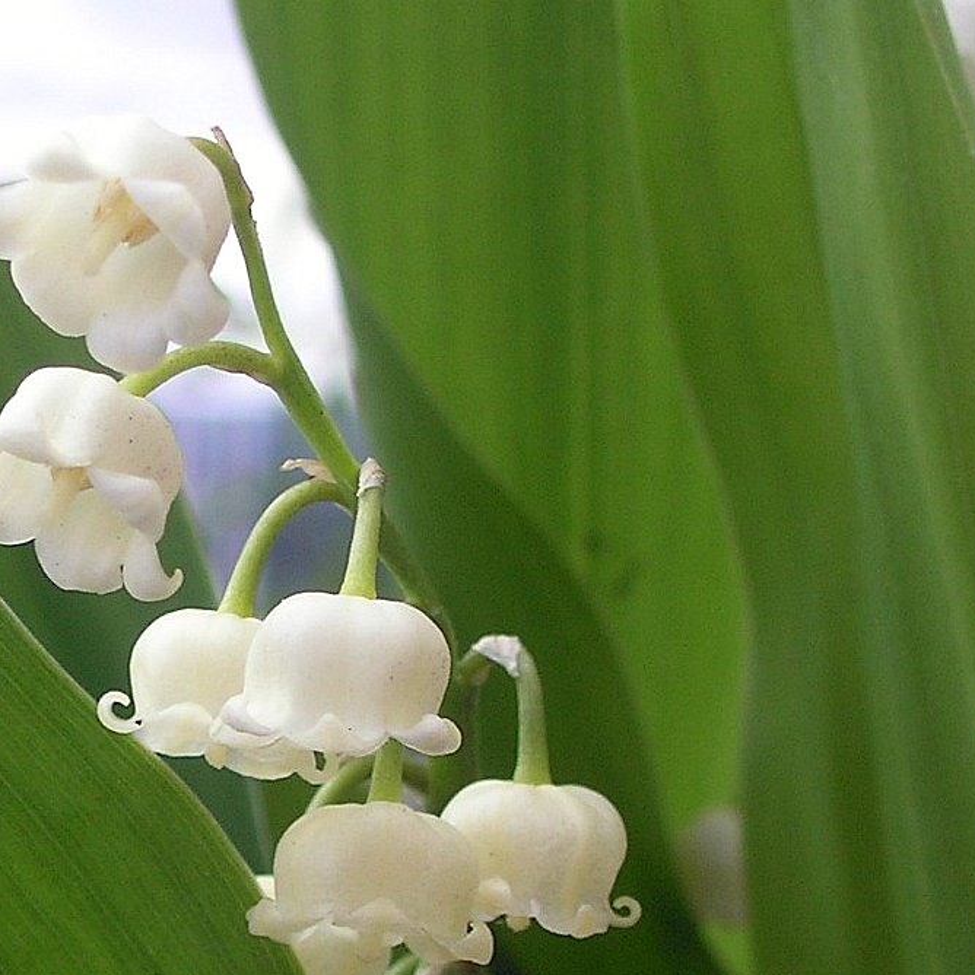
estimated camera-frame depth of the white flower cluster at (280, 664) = 7.9 cm
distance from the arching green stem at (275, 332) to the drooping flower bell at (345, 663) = 1.3 cm
